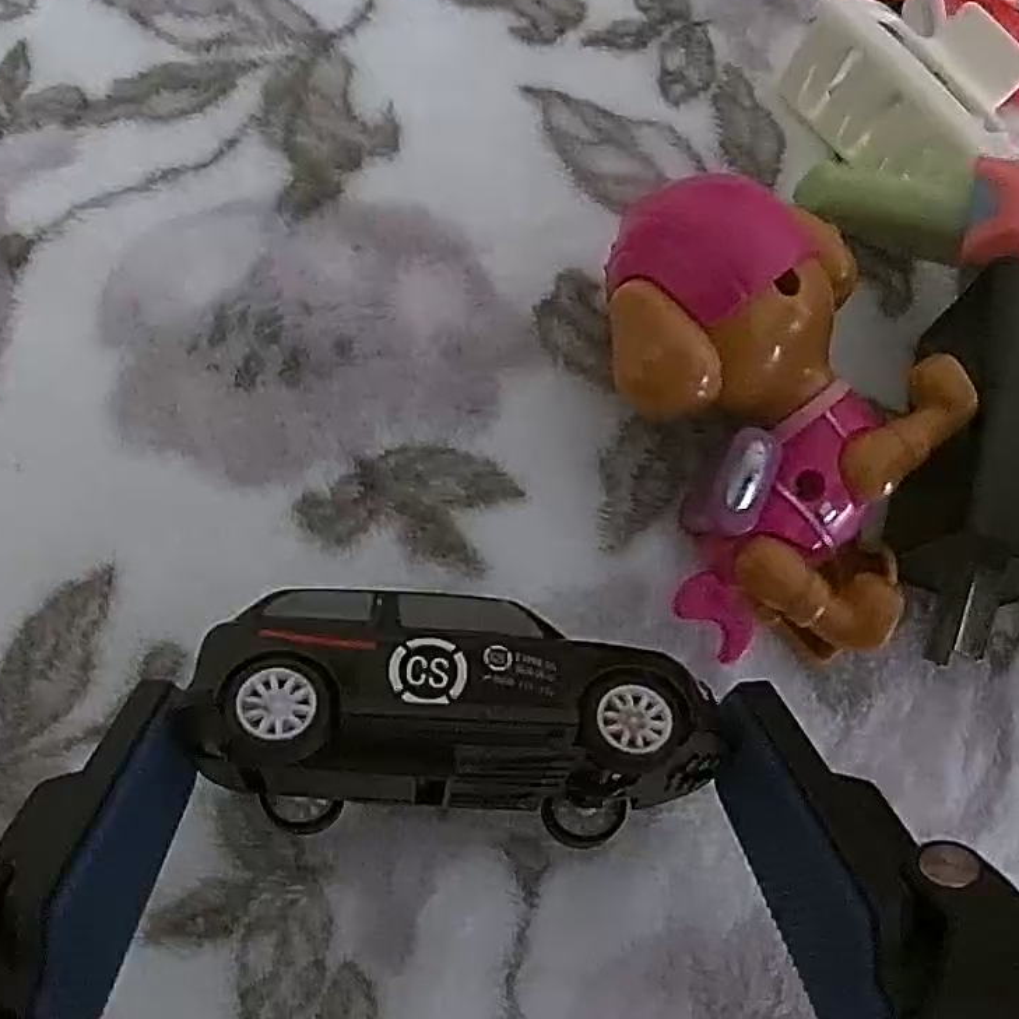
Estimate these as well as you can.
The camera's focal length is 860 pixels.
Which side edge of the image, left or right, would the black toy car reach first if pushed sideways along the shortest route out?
Left.
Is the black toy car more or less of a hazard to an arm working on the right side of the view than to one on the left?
Less.
